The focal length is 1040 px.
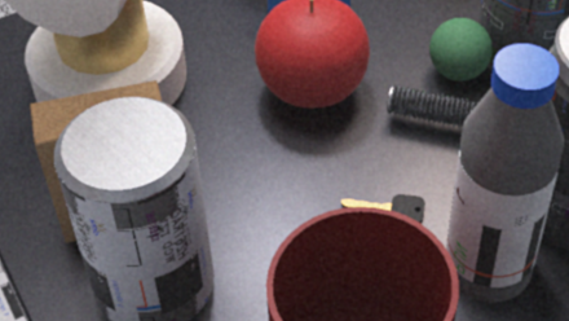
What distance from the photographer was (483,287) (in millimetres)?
570

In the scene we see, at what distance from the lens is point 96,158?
0.496 metres

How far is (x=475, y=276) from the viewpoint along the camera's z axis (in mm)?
565

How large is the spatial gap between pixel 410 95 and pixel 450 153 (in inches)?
1.75

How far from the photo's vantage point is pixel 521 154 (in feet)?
1.602

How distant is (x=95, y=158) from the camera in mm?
496

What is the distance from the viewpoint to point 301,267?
53.0 cm

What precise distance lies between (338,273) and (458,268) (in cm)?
7.0

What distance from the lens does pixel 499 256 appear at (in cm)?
54.5

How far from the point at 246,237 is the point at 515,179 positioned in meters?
0.181

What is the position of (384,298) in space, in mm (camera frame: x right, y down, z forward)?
(55, 75, 568)

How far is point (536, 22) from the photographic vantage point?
655 millimetres

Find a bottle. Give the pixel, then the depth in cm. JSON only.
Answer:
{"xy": [506, 176], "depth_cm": 49.6}

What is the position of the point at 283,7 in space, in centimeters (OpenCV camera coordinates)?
(0.0, -9.6, 64.9)

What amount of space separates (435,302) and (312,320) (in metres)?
0.076

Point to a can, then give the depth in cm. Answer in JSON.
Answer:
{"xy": [137, 211], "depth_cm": 49.1}
